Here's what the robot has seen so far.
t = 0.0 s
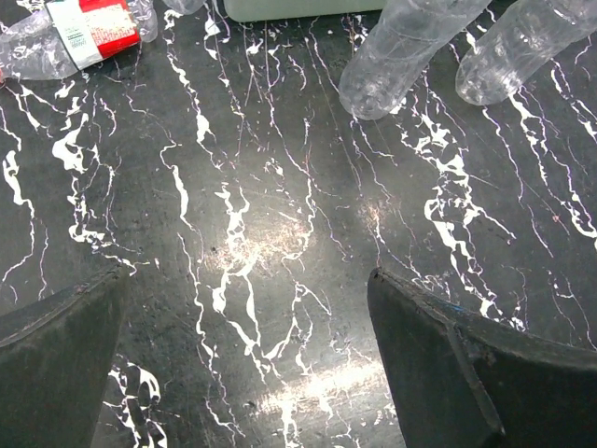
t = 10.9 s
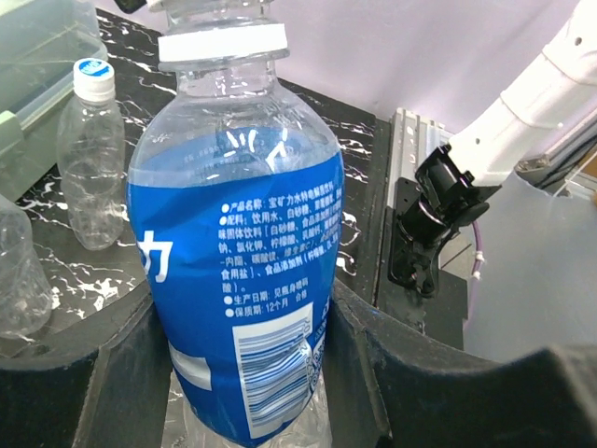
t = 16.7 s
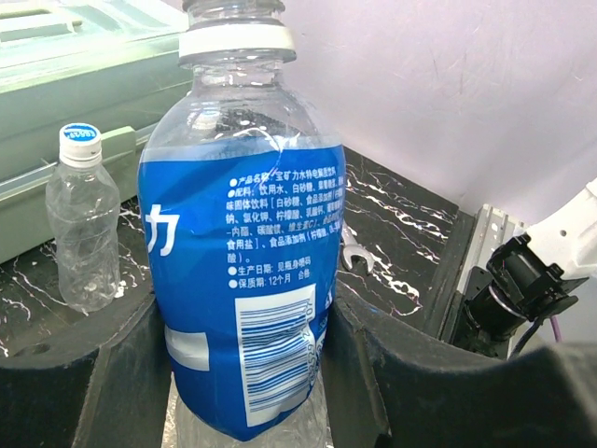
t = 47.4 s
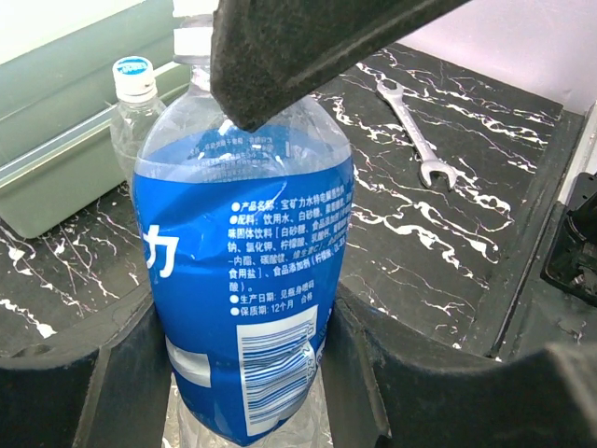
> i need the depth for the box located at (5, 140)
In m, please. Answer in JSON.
{"answer_m": 0.345}
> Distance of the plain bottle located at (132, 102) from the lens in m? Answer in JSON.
{"answer_m": 0.304}
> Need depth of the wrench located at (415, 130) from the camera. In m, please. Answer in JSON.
{"answer_m": 0.607}
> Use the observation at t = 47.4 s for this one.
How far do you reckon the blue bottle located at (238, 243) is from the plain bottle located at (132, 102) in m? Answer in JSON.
{"answer_m": 0.268}
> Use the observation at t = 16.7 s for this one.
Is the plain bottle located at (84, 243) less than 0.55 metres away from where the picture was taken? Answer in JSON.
{"answer": true}
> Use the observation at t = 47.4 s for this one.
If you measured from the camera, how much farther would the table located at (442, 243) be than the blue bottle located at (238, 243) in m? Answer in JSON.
{"answer_m": 0.415}
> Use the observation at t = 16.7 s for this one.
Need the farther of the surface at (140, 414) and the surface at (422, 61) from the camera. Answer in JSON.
{"answer": "surface at (422, 61)"}
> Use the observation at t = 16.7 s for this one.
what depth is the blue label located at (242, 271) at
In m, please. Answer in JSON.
{"answer_m": 0.091}
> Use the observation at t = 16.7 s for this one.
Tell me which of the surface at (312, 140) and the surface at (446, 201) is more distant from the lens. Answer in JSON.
{"answer": "surface at (446, 201)"}
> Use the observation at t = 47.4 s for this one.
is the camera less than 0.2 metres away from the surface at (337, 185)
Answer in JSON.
{"answer": true}
